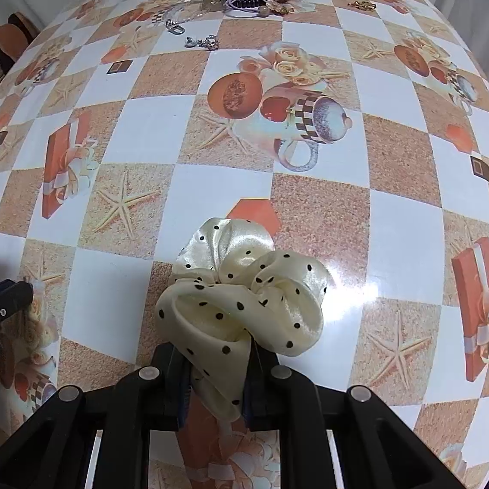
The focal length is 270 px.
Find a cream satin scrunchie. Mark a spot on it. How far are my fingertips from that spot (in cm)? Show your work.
Where the fingertips would meet: at (214, 329), depth: about 12.9 cm
Cream satin scrunchie: at (215, 320), depth: about 9.2 cm
Forward = object depth - fingertip depth = 9.2 - 12.9 = -3.7 cm
Right of the fingertips: about 0.0 cm
Down from the fingertips: about -1.4 cm
Distance = sqrt(forward^2 + right^2 + down^2) = sqrt((-3.7)^2 + 0.0^2 + (-1.4)^2) = 4.0 cm
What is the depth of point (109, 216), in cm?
17.6
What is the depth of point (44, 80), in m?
0.240
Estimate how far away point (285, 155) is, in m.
0.161
